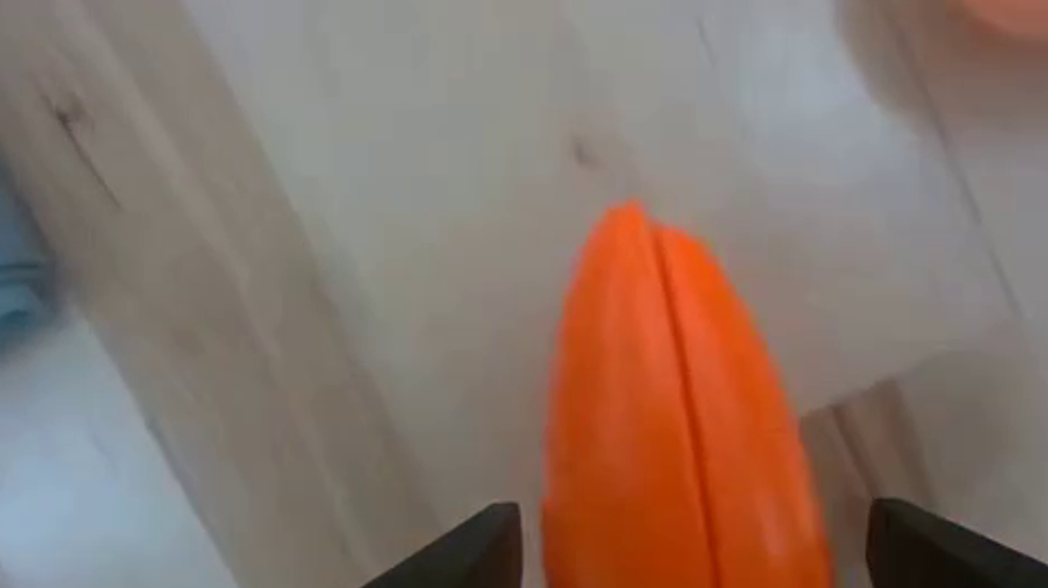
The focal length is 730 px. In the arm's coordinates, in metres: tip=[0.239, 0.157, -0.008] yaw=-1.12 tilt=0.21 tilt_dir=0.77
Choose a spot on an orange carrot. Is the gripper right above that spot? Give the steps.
Orange carrot: pixel (688, 564)
Where the gripper would land: (697, 526)
Gap right in the image: about -0.001 m
Gap up in the image: about 0.004 m
Image right, in the arm's axes = (cos(yaw), sin(yaw)) = (cos(-1.12), sin(-1.12)) = (0.436, -0.900)
Image up, in the arm's axes = (-sin(yaw), cos(yaw)) = (0.900, 0.436)
Move = gap right * image right + gap up * image up = -0.001 * (0.436, -0.900) + 0.004 * (0.900, 0.436) = (0.003, 0.003) m
New position = tip + move = (0.239, 0.157) + (0.003, 0.003) = (0.242, 0.160) m
Distance to move = sqrt(0.003^2 + 0.003^2) = 0.004 m
Lined up (within 0.02 m)? 0.004 < 0.02, so yes
